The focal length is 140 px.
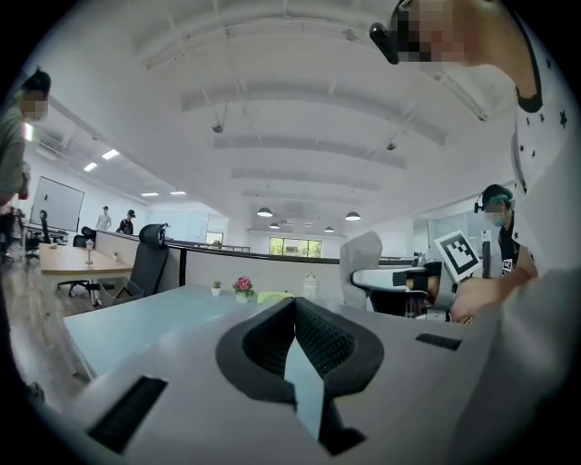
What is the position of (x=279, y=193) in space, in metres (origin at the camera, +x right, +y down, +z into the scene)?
(-0.460, -1.495, 5.407)

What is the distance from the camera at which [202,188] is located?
10.566ft

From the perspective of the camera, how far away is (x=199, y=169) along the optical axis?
9.462 feet

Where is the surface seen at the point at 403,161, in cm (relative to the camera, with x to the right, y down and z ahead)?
(328.6, -203.2, 306.9)

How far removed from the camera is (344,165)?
3.70 metres

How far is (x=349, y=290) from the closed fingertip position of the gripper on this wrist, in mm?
112

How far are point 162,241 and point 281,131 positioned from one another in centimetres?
324.7

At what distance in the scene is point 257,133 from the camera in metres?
2.86

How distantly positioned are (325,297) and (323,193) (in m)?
4.94

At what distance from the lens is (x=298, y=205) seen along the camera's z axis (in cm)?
608.0

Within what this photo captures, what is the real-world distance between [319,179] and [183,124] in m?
4.04

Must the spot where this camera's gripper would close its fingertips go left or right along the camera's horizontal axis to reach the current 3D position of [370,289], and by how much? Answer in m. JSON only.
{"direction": "right", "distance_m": 0.102}

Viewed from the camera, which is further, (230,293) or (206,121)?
(206,121)

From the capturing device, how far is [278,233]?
256.82 inches

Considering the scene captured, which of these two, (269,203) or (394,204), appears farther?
(269,203)

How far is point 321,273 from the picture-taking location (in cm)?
85.9

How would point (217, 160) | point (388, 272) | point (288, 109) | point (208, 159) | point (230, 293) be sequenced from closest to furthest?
point (388, 272) < point (230, 293) < point (288, 109) < point (208, 159) < point (217, 160)

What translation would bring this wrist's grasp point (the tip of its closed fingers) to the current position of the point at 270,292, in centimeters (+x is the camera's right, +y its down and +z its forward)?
(-7.9, 17.3, 36.3)

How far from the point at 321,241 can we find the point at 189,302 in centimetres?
629.8

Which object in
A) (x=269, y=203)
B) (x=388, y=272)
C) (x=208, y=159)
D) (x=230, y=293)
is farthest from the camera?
(x=269, y=203)

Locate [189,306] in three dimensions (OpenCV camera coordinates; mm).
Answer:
(-475, 356, 509)

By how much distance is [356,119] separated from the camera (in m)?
2.17

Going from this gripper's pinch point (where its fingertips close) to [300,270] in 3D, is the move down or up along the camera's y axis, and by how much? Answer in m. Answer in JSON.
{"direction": "down", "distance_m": 0.200}

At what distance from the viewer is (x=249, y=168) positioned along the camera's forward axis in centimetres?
424.8

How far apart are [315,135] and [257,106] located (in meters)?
1.49

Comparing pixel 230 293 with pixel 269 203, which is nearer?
pixel 230 293

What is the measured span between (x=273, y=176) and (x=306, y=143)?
64.22 inches
